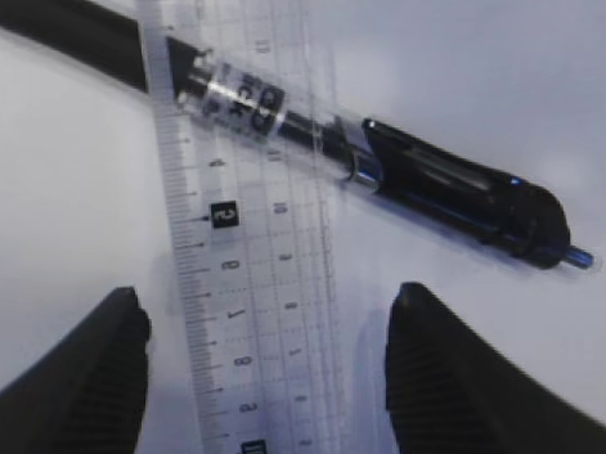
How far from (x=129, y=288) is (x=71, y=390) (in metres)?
0.034

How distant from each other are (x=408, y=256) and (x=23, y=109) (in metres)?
0.086

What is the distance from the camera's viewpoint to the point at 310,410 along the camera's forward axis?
141 millimetres

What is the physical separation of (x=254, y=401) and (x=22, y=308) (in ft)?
0.169

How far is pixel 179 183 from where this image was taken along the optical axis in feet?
0.391

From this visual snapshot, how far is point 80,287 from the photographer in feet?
0.433

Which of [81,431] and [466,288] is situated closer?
[81,431]

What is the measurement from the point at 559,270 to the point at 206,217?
8.3cm

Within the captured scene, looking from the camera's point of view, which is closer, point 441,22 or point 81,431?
point 81,431

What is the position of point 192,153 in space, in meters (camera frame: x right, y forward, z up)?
(-0.021, 0.118, 0.014)

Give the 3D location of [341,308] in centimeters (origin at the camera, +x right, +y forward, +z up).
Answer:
(0.8, 14.2, -1.8)

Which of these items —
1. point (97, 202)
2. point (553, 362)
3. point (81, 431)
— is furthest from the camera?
point (553, 362)

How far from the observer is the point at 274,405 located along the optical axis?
5.30 inches

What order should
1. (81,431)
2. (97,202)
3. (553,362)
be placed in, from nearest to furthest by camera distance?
1. (81,431)
2. (97,202)
3. (553,362)

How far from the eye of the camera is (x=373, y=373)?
14.9cm

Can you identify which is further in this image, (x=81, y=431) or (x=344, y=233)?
(x=344, y=233)

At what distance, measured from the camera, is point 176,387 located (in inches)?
5.57

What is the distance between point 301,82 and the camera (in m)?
0.122

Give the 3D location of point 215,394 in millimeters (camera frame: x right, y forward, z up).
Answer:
(-18, 131, -34)

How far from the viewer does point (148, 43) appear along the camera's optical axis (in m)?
0.111

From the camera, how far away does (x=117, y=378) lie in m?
0.097

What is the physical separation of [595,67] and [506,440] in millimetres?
96
